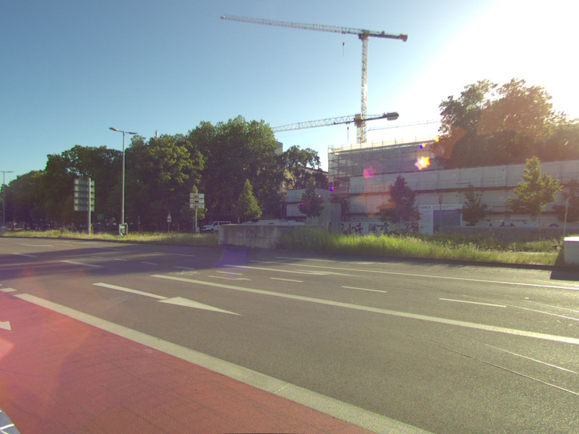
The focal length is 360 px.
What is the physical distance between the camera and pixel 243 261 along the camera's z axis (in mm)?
12968

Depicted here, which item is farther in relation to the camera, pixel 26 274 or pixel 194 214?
pixel 194 214

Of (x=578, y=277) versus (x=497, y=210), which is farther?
(x=497, y=210)

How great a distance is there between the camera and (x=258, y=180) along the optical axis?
79.6 metres

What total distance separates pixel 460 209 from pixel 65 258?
133ft

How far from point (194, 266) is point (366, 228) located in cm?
4237

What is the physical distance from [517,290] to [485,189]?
42.4m

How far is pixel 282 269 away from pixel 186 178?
175 ft

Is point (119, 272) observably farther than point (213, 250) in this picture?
No

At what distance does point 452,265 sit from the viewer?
37.2ft

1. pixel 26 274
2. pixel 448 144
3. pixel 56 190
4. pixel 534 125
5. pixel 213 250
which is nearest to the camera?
pixel 26 274

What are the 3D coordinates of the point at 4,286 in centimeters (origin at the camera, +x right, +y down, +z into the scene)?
(-664, 159, 795)

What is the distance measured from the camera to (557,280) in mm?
8652

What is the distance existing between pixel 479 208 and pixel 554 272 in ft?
115

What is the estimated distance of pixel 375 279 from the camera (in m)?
8.90

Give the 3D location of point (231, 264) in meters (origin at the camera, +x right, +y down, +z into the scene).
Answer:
(-1.98, 1.56, 12.16)

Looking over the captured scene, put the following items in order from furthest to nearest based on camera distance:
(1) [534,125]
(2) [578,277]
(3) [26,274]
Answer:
(1) [534,125], (3) [26,274], (2) [578,277]

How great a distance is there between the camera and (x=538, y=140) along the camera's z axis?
53126 millimetres

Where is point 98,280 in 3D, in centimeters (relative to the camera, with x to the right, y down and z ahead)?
(-488, 159, 893)

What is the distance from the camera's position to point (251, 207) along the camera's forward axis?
40008mm

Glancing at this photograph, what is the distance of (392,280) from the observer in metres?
8.69

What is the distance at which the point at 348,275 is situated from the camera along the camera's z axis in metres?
9.41

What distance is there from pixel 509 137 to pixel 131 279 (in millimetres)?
63142
